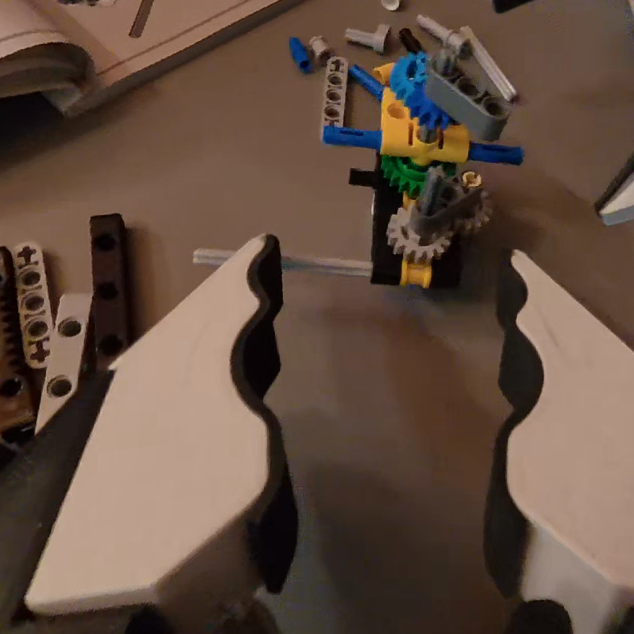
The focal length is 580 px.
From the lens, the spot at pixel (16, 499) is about 7.9 cm away.
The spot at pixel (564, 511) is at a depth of 6.8 cm.
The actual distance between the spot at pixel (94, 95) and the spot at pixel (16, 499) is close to 15.9 cm.
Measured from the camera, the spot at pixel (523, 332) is 9.8 cm away.
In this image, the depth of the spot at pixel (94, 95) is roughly 20.2 cm.
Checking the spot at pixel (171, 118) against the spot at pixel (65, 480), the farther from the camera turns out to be the spot at pixel (171, 118).
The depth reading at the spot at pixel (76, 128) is 20.1 cm.
